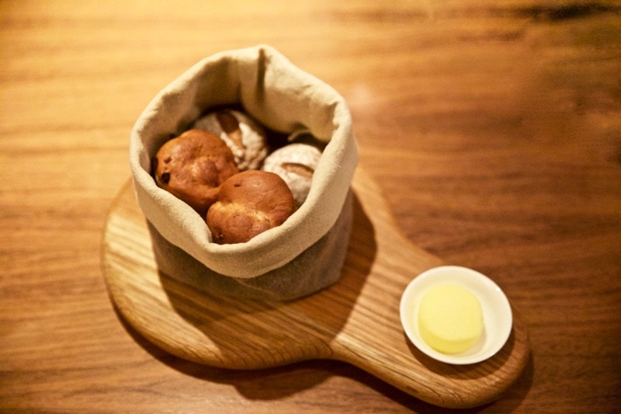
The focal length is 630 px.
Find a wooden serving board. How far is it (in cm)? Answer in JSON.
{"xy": [310, 318], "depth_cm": 51.0}
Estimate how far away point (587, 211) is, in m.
0.59
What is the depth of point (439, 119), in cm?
65.8
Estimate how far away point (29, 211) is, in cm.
59.9
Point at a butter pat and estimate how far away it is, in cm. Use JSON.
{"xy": [450, 318], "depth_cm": 48.9}
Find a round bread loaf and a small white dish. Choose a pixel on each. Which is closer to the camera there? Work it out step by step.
Round bread loaf: pixel (249, 207), depth: about 47.0 cm
Small white dish: pixel (488, 307), depth: about 51.8 cm
Depths: 47.0 < 51.8
Closer to the camera: round bread loaf
